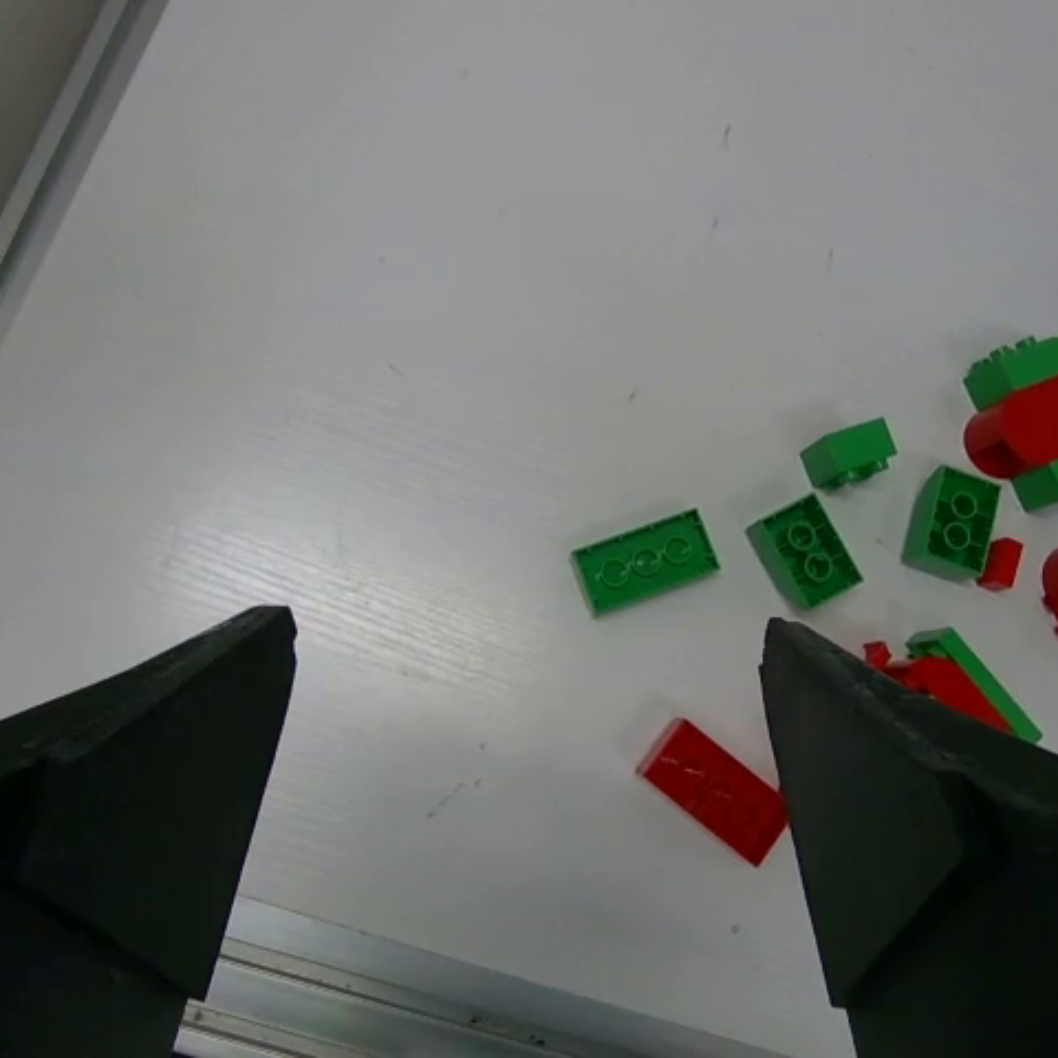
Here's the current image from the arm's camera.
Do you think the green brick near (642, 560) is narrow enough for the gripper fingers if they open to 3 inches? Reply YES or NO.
YES

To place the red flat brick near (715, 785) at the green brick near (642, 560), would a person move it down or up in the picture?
up

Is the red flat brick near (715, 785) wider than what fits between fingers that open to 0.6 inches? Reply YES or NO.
YES

